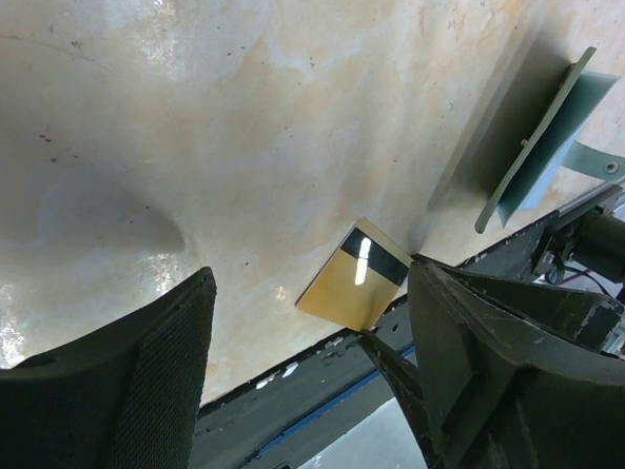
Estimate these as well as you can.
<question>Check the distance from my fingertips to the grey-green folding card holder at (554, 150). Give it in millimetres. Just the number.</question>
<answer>201</answer>
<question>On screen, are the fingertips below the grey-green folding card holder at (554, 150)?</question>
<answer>yes</answer>
